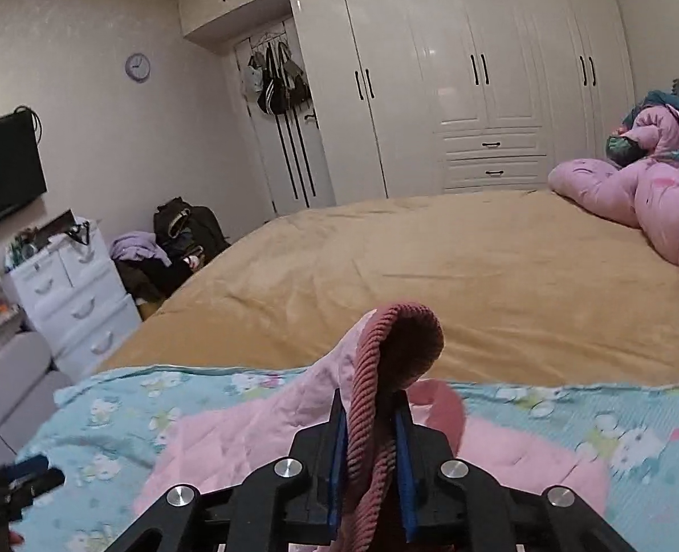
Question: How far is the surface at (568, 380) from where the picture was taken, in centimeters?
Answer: 41.5 centimeters

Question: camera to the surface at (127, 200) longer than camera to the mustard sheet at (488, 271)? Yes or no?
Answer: Yes

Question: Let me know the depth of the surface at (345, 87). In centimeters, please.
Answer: 227.0 centimeters

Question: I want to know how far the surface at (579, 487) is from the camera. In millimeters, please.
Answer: 227 millimeters

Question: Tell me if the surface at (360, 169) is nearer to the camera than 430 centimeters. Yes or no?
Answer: Yes

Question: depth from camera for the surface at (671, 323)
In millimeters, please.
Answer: 436 millimeters

